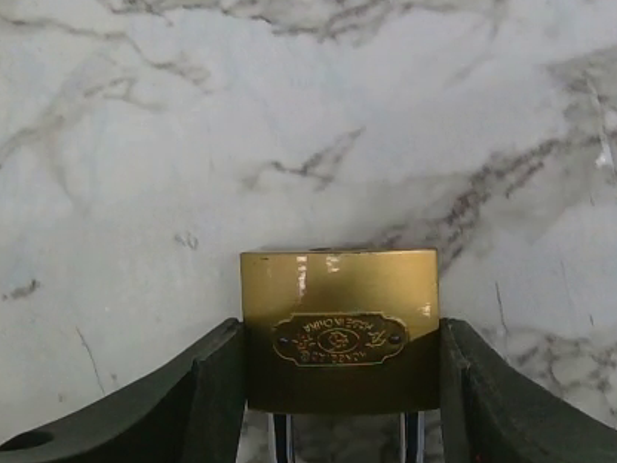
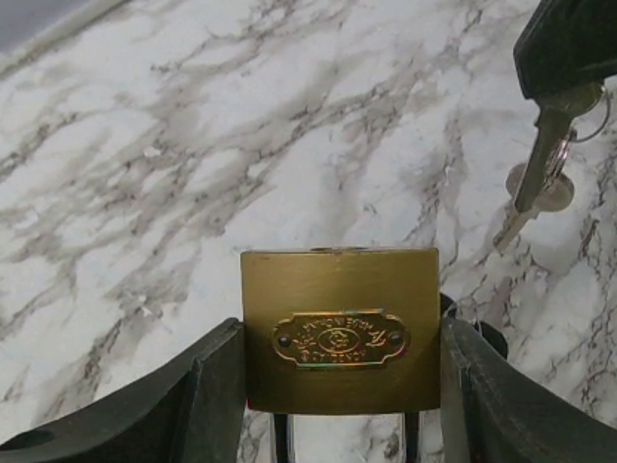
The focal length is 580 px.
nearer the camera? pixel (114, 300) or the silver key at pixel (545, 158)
The silver key at pixel (545, 158) is nearer.
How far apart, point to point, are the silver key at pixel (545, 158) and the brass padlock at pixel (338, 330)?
I get 2.8 inches.
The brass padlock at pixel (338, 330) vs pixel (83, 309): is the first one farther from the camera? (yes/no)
no
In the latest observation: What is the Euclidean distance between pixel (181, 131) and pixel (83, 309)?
The distance is about 5.4 inches.
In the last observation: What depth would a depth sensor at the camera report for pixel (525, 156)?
Pixel (525, 156) sits about 14.0 inches away.
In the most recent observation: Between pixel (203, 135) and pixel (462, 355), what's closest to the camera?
Closer: pixel (462, 355)
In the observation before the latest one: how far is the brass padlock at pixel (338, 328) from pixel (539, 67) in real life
Best guess: 3.3 inches.
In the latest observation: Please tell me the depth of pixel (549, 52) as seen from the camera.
I'd estimate 5.3 inches.
